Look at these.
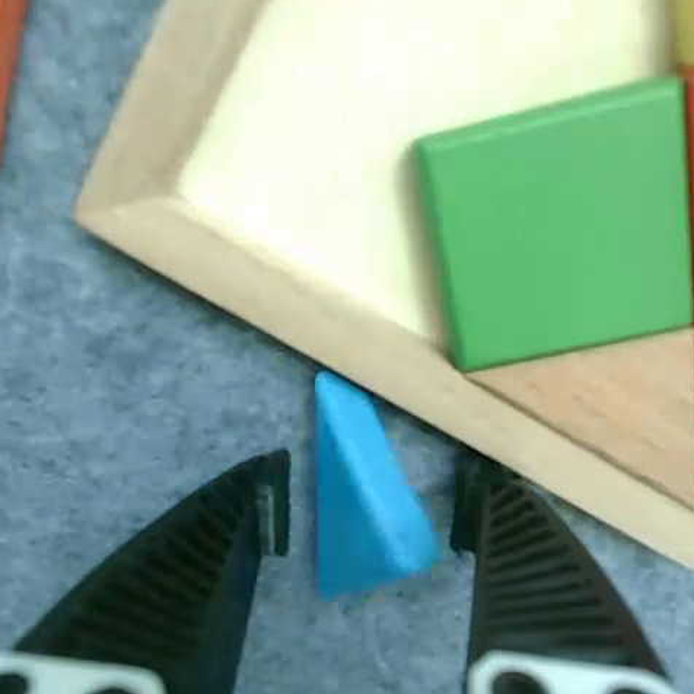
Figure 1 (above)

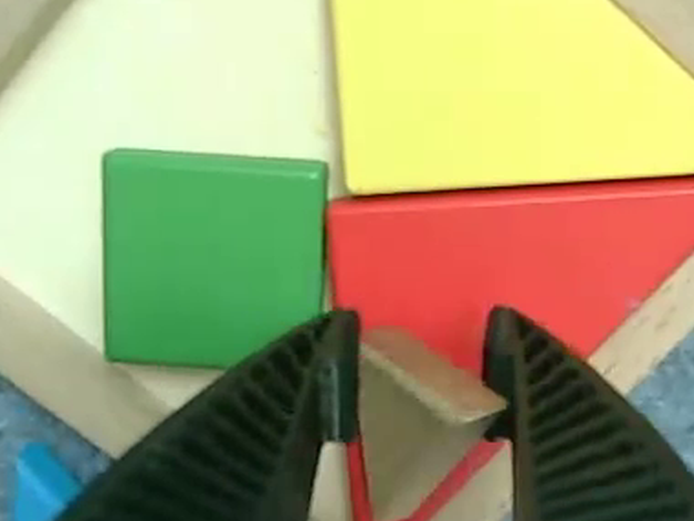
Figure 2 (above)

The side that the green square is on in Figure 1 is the right.
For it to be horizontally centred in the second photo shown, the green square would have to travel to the right.
